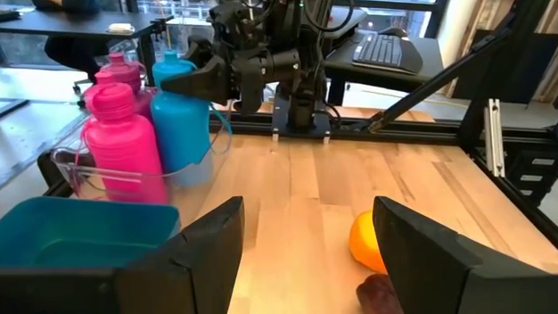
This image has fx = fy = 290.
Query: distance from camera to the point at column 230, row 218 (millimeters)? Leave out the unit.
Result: 85
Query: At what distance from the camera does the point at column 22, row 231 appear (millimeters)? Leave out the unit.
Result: 322
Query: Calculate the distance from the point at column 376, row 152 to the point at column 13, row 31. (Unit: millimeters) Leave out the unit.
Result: 2020
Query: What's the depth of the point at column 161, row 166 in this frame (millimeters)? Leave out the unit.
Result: 415
